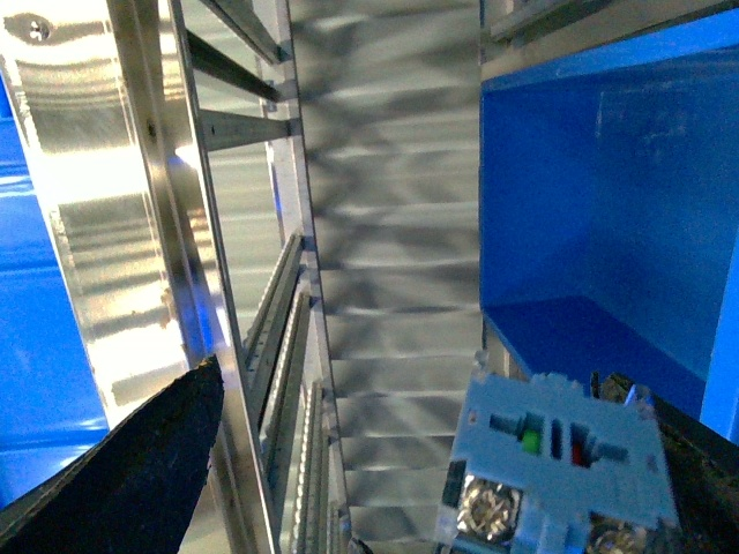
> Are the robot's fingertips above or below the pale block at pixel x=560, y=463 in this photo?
Above.
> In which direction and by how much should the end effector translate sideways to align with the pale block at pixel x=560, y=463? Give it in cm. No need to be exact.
Right 2 centimeters.
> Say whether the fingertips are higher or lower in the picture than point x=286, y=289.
Lower.
